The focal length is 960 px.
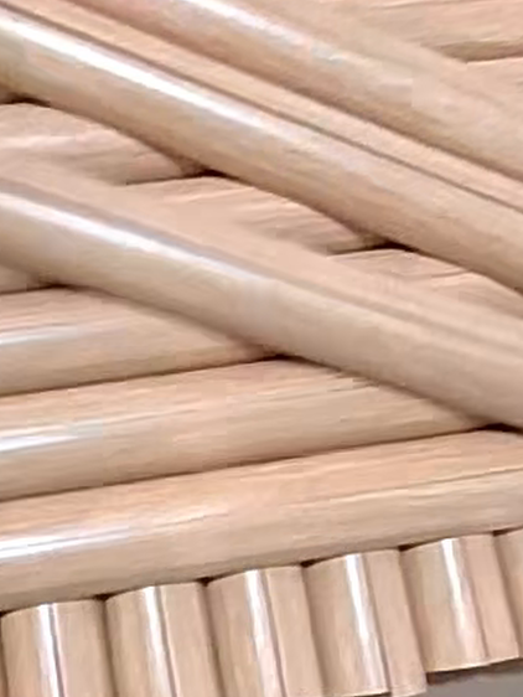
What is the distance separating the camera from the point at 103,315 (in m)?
0.457

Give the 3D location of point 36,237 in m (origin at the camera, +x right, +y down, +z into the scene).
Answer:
(-0.105, -0.051, 0.443)

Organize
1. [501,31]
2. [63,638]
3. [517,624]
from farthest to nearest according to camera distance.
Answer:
[501,31], [517,624], [63,638]

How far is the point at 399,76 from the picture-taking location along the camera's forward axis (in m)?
0.509

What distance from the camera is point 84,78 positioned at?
0.477m

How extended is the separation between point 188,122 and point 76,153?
2.26 inches

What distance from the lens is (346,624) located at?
18.47 inches

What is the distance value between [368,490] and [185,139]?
0.194 m

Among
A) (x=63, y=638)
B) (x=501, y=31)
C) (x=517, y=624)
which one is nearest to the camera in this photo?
(x=63, y=638)

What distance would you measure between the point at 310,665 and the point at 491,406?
0.500 feet

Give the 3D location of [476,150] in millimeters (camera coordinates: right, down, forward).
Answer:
(105, -97, 501)

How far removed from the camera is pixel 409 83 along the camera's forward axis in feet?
1.667

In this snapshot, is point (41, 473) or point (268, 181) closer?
point (41, 473)

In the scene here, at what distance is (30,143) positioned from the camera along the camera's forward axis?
0.470 metres

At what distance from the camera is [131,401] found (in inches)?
17.99

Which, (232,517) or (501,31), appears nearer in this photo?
(232,517)

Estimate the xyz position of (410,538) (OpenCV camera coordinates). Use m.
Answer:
(0.074, 0.096, 0.482)

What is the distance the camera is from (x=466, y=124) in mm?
503

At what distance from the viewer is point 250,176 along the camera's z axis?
1.601 feet

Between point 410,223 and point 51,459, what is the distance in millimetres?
214

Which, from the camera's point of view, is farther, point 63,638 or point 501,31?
point 501,31

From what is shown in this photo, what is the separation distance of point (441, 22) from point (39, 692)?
0.397 m

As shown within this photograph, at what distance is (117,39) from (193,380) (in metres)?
0.173
